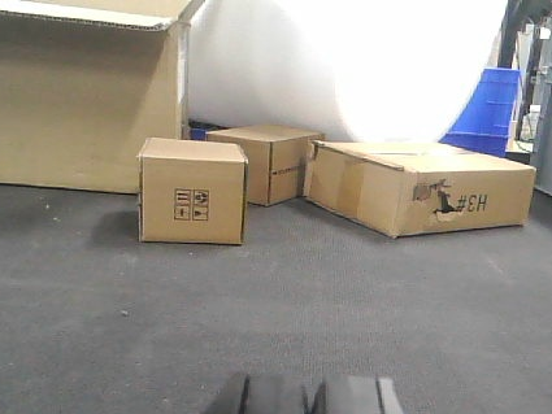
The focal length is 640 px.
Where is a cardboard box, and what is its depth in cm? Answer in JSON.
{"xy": [405, 188], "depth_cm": 80.9}
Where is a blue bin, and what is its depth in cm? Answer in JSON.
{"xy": [481, 129], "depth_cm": 140.3}
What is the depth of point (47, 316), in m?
0.515
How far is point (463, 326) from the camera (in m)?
0.570
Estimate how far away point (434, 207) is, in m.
0.843
